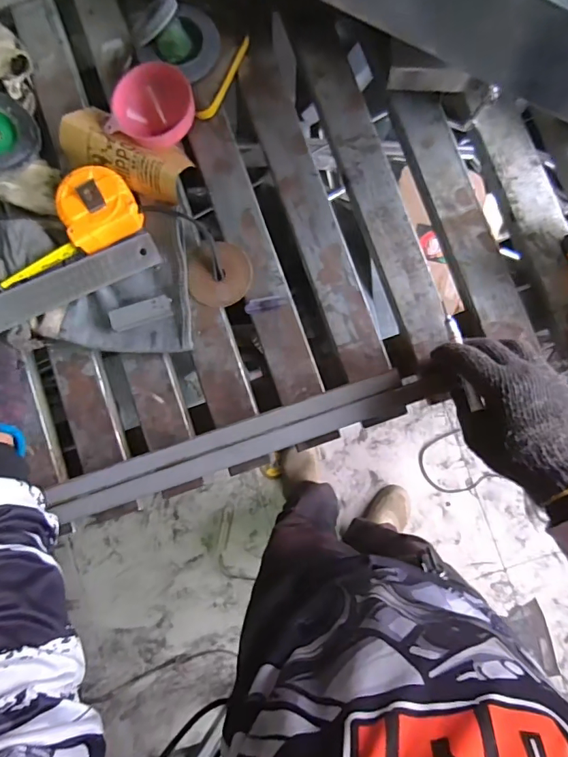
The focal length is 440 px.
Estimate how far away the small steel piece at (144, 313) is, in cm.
48.0
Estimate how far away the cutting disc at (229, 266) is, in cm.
49.3
